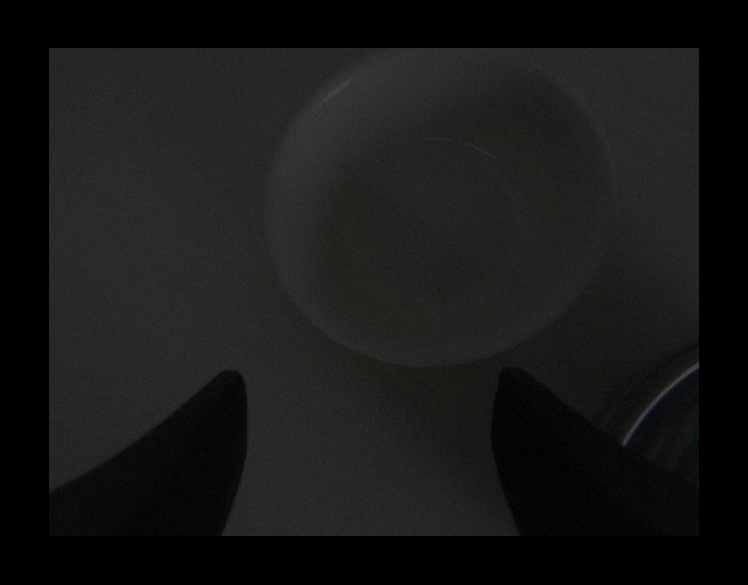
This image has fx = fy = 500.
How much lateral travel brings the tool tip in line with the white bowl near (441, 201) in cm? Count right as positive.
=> 3
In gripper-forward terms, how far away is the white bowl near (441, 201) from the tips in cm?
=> 13
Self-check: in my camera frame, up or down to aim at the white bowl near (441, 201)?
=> up
